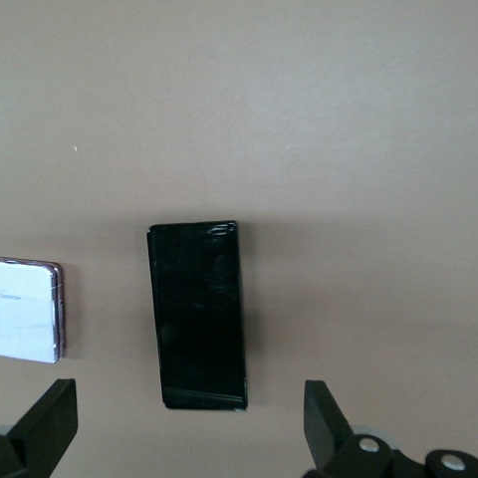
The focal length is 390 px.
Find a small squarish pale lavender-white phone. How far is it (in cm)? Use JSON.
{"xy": [16, 310], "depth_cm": 32.2}
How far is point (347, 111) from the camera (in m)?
0.277
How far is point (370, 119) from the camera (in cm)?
27.6
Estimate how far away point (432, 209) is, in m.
0.283
